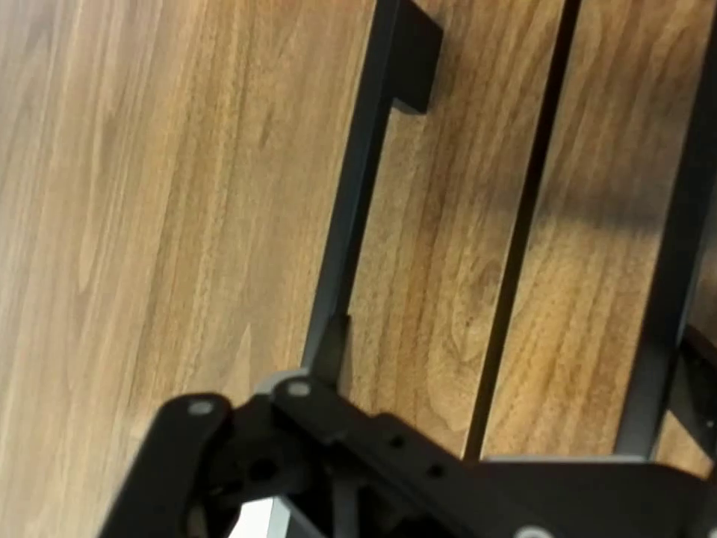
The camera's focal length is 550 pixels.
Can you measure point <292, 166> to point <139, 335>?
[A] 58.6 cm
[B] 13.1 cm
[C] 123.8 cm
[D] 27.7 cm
[B] 13.1 cm
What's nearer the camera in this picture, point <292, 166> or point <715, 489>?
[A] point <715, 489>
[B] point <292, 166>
[A] point <715, 489>
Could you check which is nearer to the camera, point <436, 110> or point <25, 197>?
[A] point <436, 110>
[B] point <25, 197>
[A] point <436, 110>
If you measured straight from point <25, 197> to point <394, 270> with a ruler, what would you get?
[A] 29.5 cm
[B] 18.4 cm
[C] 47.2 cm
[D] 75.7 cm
[A] 29.5 cm
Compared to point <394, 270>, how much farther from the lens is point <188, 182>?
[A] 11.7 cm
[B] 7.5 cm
[B] 7.5 cm
